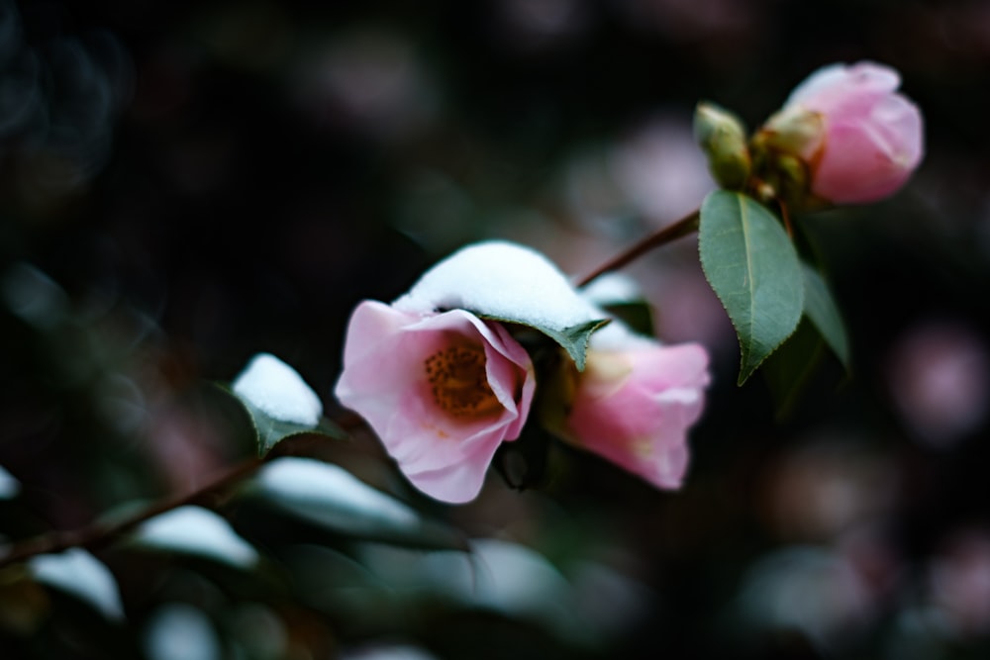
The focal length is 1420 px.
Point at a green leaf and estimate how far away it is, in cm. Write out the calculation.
Position in the image: (346, 505)
Endpoints: (258, 473), (464, 546)
Span in pixels = √((464 − 258)² + (546 − 473)²) = 219 px
Physical span ≈ 6.5 cm
Depth = focal length × physical span ÷ span in pixels = 1420 × 6.5 ÷ 219 = 42.1 cm
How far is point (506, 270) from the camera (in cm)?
33.2
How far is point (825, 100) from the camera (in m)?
0.37
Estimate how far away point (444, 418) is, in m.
0.35
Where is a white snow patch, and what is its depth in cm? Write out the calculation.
Position in the image: (501, 288)
Endpoints: (420, 278), (600, 316)
Span in pixels = √((600 − 420)² + (316 − 278)²) = 184 px
Physical span ≈ 4.3 cm
Depth = focal length × physical span ÷ span in pixels = 1420 × 4.3 ÷ 184 = 33.2 cm
